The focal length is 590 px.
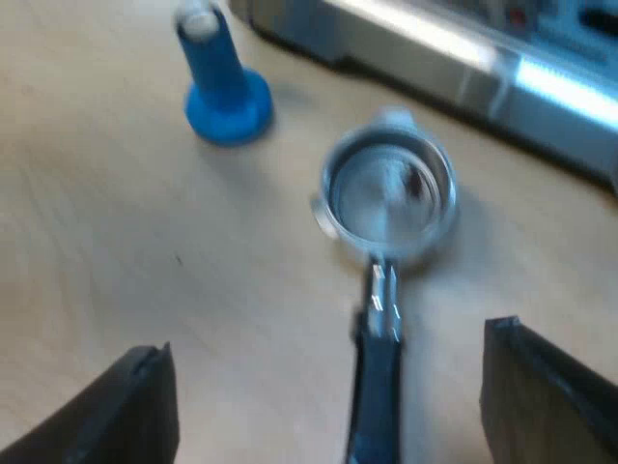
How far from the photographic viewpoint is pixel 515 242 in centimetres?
31.1

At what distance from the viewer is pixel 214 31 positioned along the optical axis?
0.286m

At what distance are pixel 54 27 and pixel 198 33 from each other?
15.7 cm

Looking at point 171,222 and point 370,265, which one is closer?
point 370,265

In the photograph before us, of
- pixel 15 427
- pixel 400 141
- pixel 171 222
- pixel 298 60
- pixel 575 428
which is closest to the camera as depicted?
pixel 575 428

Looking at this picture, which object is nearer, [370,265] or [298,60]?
[370,265]

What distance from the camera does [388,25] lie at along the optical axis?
0.998 ft

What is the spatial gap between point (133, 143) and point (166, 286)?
0.093 metres

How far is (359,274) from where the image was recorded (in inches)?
12.20

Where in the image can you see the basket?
[386, 188]

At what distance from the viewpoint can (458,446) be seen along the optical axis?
274 millimetres

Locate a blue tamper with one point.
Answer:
(222, 87)

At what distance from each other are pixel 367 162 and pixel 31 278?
0.192 metres

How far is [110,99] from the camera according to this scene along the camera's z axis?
0.363 meters

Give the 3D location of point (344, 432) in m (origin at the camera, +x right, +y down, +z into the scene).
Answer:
(0.013, 0.090, 0.280)

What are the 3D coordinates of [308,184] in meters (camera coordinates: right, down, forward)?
(-0.005, -0.033, 0.332)

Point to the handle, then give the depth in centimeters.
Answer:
[379, 387], 25.5 centimeters

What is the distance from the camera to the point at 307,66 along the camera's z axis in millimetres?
362

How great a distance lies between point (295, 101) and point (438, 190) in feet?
0.420

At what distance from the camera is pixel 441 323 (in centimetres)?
29.7
